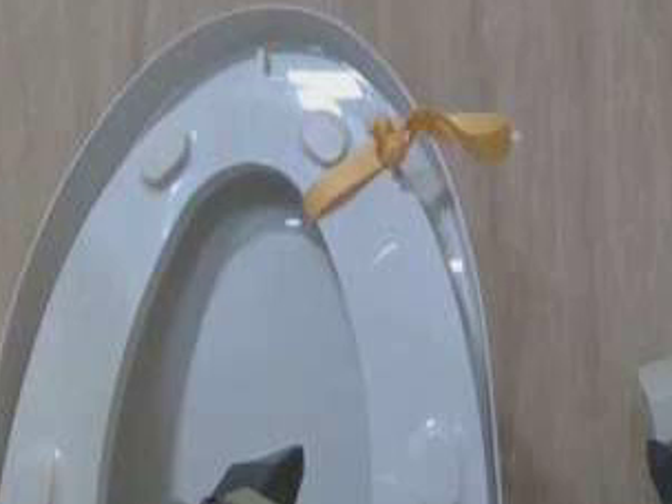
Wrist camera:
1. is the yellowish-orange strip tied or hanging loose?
it's tied in a knot, with a loose end sticking out.
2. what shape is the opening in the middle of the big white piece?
it's a long oval with a rounded end.
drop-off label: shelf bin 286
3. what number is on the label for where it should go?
the label says bin 286.
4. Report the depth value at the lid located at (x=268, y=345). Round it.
0.59 m
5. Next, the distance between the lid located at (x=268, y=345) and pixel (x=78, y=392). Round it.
0.14 m
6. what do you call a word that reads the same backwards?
a palindrome
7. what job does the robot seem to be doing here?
probably moving a toilet seat or lid
